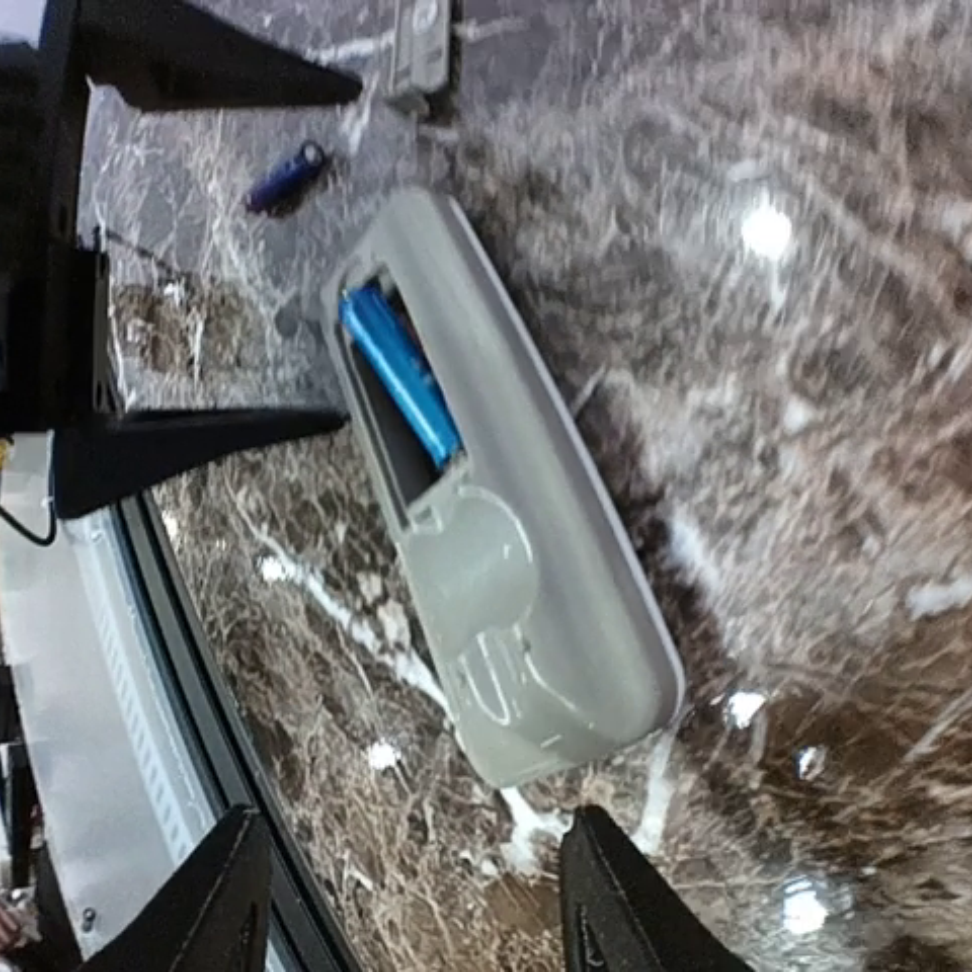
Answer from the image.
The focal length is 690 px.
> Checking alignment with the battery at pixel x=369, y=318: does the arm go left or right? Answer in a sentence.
In this image, the battery at pixel x=369, y=318 sits on the gripper's left.
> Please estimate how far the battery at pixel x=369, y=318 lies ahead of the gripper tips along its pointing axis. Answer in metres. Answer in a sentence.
The along-axis distance from the fingertips to the battery at pixel x=369, y=318 works out to 0.08 m.
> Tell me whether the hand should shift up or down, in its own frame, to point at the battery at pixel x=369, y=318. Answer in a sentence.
In the gripper's own frame, pointing straight at the battery at pixel x=369, y=318 requires the gripper to move up.
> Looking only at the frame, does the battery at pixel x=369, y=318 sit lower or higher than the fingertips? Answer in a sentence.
The battery at pixel x=369, y=318 is higher in the frame.
